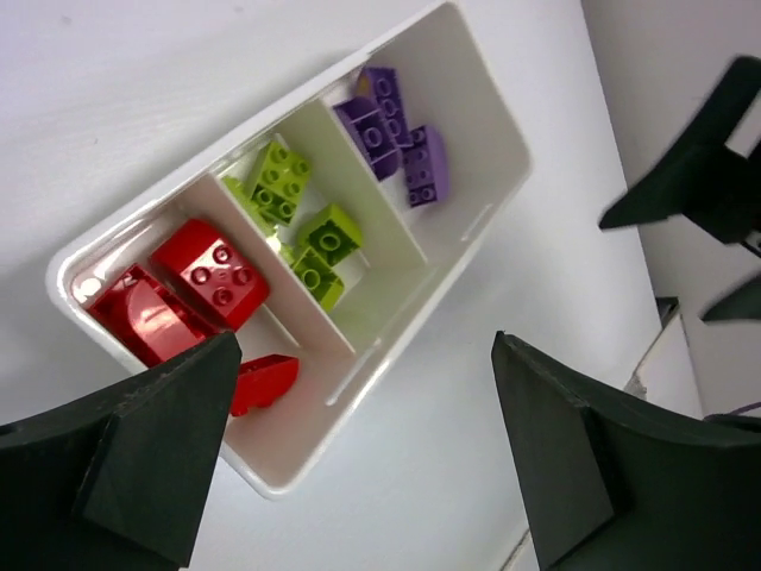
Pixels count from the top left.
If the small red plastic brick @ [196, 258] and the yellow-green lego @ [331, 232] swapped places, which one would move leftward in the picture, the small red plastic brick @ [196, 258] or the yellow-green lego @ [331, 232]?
the yellow-green lego

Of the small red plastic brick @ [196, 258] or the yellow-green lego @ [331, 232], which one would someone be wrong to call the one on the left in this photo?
the yellow-green lego

